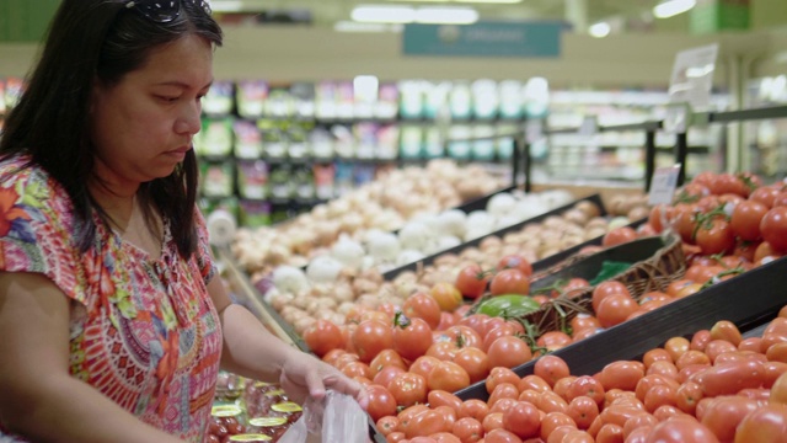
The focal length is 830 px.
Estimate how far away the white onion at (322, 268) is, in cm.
417.6
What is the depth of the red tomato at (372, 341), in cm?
248.6
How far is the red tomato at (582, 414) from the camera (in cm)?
181.0
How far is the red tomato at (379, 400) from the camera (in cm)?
206.4
